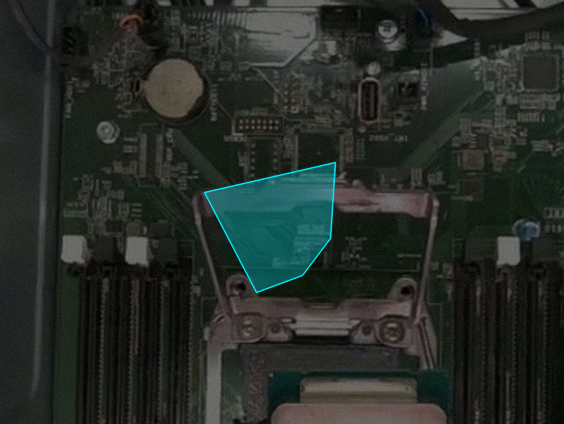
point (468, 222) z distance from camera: 20.5 centimeters
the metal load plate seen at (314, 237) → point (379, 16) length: 7.9 centimeters
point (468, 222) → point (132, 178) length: 11.5 centimeters
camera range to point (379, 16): 21.1 centimeters
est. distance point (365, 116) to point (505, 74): 5.1 centimeters
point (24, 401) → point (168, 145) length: 9.5 centimeters
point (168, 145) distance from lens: 21.7 centimeters
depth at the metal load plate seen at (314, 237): 21.0 centimeters
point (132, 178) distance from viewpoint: 21.7 centimeters
